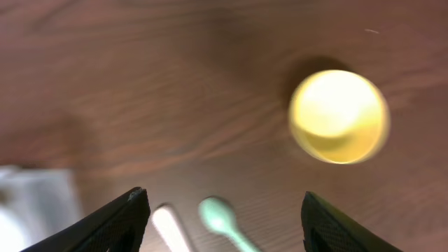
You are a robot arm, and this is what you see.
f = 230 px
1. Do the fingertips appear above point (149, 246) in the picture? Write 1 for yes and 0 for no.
1.
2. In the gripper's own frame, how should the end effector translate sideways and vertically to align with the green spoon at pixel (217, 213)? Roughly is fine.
Shift 0.01 meters to the left and 0.16 meters down.
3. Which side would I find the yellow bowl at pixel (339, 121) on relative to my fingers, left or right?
That's right.
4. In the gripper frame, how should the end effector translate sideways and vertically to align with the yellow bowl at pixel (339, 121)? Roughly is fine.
The sideways and vertical offset from the gripper's axis to the yellow bowl at pixel (339, 121) is 0.17 meters to the right and 0.06 meters down.
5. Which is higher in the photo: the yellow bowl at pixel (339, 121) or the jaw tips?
In the photo, the yellow bowl at pixel (339, 121) appears higher than the jaw tips.
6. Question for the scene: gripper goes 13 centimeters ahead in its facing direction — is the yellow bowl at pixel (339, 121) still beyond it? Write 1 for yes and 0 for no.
1
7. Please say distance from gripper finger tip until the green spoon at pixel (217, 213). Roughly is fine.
0.23 meters in a straight line.
